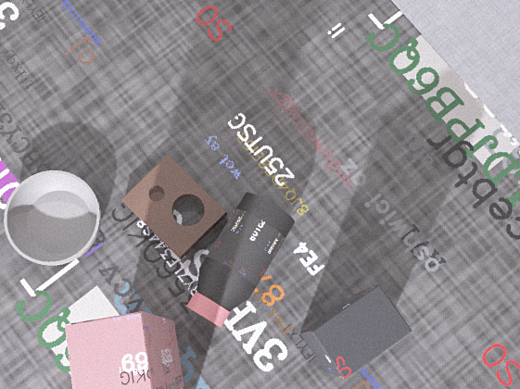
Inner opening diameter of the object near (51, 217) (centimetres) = 6.9
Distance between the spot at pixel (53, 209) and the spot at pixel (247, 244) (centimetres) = 16.2
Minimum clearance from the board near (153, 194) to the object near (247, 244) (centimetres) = 0.7
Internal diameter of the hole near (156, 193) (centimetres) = 1.3
